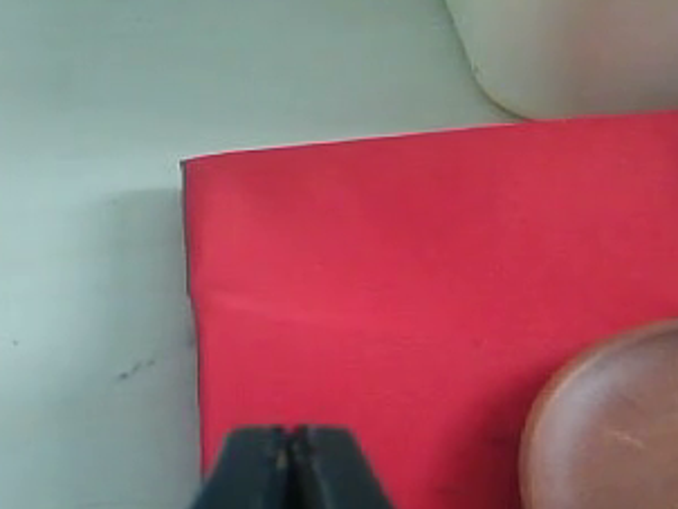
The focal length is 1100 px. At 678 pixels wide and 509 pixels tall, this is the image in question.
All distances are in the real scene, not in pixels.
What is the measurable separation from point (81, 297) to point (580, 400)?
0.589 ft

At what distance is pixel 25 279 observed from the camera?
1.334ft

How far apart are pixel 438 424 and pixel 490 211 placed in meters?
0.11

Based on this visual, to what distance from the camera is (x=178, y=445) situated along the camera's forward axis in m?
0.34

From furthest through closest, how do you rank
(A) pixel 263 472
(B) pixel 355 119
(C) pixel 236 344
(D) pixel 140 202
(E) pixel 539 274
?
(B) pixel 355 119, (D) pixel 140 202, (E) pixel 539 274, (C) pixel 236 344, (A) pixel 263 472

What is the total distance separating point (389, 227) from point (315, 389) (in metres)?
0.09

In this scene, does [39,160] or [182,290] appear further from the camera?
[39,160]

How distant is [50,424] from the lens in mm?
350

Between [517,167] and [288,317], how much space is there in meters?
0.12

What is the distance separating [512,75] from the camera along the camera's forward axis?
18.89 inches

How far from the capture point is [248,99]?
51.0cm

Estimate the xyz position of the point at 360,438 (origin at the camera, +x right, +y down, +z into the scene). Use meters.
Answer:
(0.006, 0.054, 0.330)

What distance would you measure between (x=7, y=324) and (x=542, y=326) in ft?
0.61

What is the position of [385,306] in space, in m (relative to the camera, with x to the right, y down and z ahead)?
(0.016, 0.017, 0.377)

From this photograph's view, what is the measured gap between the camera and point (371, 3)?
1.933ft

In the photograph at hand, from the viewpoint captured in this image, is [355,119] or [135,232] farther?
[355,119]

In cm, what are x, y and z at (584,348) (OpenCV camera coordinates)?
(8.0, 3.1, 36.6)

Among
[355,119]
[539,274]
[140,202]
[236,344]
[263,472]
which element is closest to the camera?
[263,472]

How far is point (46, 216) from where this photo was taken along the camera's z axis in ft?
1.44

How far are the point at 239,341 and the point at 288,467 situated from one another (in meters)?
0.25

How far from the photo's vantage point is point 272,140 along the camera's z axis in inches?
18.99

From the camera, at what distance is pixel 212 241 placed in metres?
0.39

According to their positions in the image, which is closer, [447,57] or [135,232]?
[135,232]
